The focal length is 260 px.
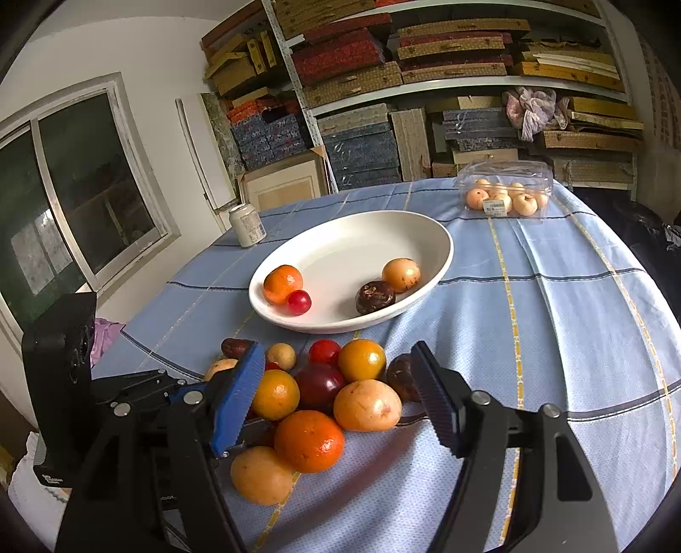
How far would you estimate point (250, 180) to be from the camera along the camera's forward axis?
1.510 m

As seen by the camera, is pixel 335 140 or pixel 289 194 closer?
pixel 335 140

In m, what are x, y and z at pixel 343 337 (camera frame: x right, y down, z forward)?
(0.007, 0.056, 0.252)

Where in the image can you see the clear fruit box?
[507, 189]

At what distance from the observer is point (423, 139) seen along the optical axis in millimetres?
1151

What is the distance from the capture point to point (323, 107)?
1179mm

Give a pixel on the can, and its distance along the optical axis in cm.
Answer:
(247,224), 52.6 cm

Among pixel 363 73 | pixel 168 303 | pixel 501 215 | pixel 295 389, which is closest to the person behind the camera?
pixel 295 389

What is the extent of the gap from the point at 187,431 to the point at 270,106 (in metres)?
1.871

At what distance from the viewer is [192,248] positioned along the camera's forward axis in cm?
136.0

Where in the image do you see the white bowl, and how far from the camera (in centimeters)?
(430, 226), 32.8 centimeters

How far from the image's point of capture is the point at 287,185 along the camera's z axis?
56.21 inches

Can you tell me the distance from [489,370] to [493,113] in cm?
129.5

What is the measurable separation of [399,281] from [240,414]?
0.205 metres

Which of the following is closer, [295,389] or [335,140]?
[295,389]

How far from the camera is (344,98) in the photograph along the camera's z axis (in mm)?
1106

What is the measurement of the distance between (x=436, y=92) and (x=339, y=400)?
146.6 cm

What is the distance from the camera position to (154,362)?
0.303m

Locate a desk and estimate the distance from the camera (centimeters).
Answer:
(553, 306), 18.8 centimeters

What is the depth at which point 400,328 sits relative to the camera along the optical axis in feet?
0.783

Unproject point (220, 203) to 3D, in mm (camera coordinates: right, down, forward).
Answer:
(-753, -494, 1530)
